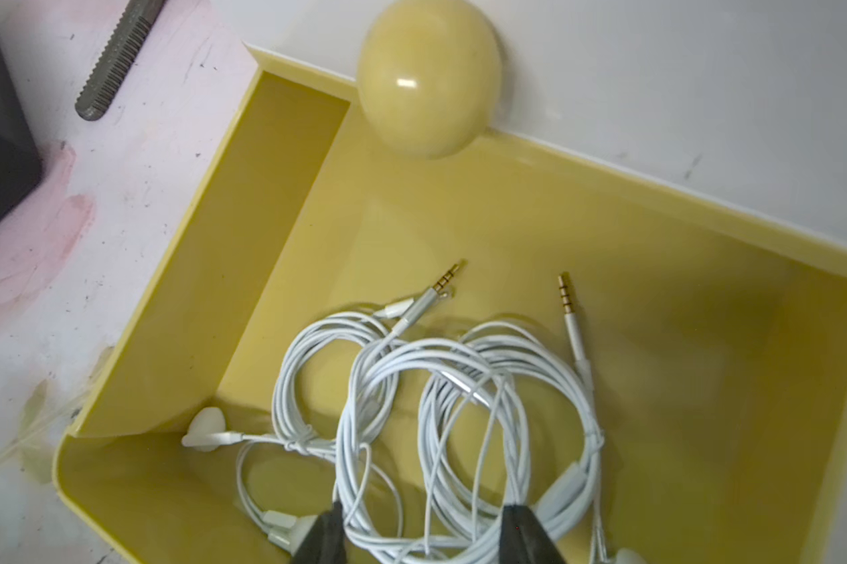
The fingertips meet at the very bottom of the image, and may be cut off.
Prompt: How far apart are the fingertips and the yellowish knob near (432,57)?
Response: 88 mm

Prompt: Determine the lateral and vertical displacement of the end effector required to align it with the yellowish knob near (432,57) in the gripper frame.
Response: right: 1 mm, then up: 84 mm

